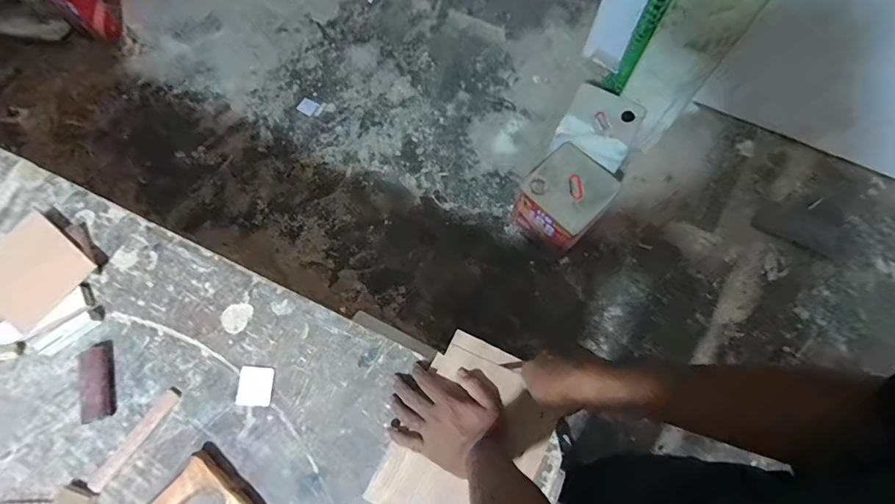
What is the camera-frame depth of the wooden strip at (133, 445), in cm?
59.9
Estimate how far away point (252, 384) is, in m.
0.62
